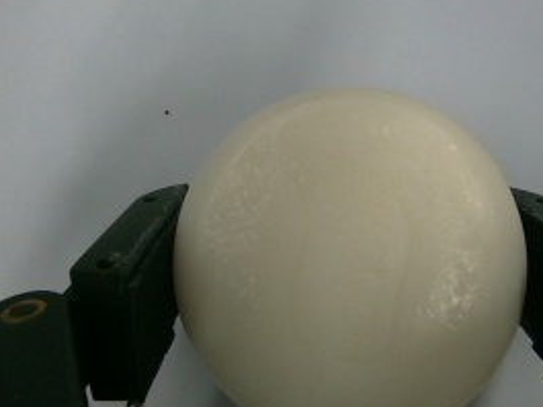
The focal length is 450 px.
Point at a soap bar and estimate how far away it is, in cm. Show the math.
Position in the image: (351, 240)
Edges: (175, 260), (523, 260)
Span in pixels = 523 - 175 = 348 px
True span ~ 5.7 cm
Depth = focal length * true span / span in pixels = 450 * 5.7 / 348 = 7.4 cm
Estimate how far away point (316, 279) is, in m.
0.069
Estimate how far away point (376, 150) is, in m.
0.072
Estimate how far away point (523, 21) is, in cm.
11.8
